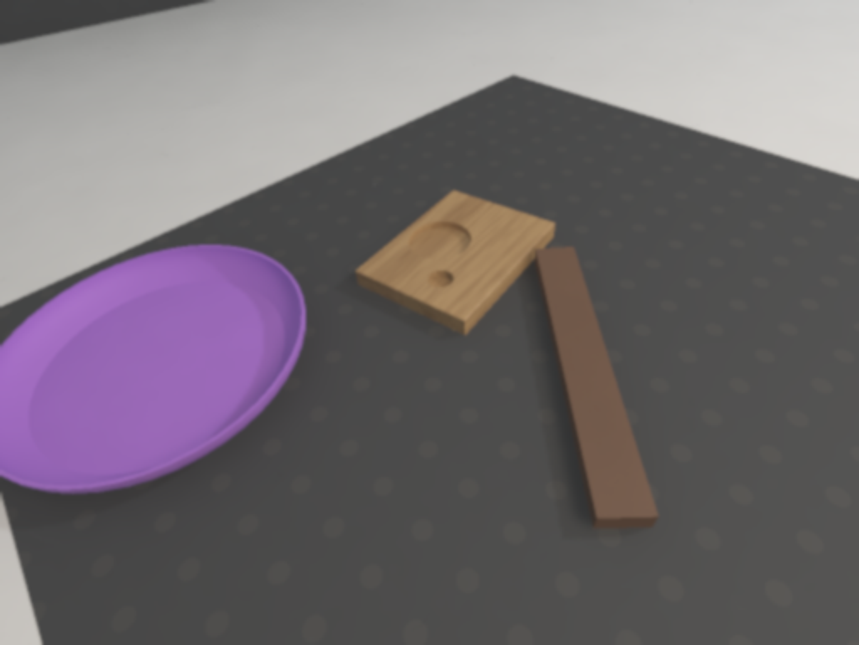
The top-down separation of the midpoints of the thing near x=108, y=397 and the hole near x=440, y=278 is 6 inches.
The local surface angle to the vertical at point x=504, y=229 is 90 degrees.
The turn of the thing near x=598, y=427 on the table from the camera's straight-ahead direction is 5 degrees.
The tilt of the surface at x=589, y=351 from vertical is 90 degrees.
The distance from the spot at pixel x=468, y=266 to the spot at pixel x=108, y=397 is 7 inches.
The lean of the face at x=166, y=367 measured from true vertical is 90 degrees.
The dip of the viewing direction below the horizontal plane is 45 degrees.
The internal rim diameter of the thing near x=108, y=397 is 6 inches.
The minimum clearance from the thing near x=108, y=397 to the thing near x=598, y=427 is 5 inches.
